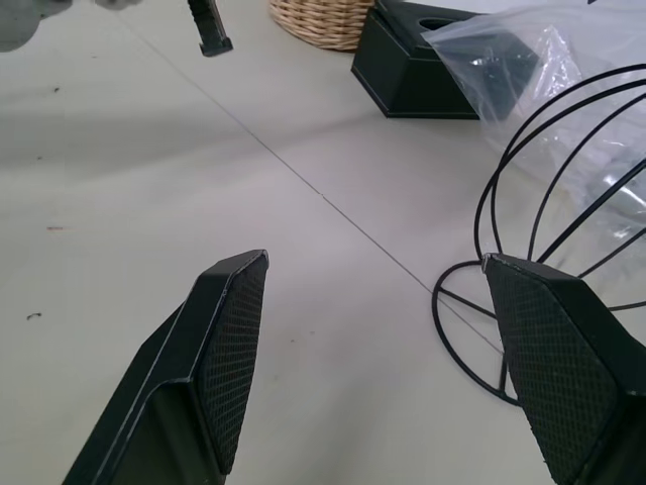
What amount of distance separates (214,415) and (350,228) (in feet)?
0.945

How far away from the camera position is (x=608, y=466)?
6.0cm

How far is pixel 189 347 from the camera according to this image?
0.062 meters

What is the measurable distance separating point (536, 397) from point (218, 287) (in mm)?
63

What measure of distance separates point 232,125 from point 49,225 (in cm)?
19.6

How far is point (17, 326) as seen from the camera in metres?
0.216

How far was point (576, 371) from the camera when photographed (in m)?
0.064

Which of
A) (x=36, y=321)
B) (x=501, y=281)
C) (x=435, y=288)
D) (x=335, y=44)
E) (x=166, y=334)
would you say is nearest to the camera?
(x=166, y=334)

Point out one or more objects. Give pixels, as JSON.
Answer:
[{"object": "clear plastic bag", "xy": [525, 51]}]

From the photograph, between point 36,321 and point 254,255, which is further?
point 36,321

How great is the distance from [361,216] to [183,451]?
0.310 meters

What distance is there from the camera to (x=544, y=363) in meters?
0.073

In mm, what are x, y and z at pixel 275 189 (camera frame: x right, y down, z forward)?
(-38, -45, 355)

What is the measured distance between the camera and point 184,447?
0.061m

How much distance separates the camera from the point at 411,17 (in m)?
0.501

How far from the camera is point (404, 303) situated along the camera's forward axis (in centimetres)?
30.2

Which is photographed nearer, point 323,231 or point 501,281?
point 501,281

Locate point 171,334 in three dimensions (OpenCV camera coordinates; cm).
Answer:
(-2.4, 1.5, 6.4)
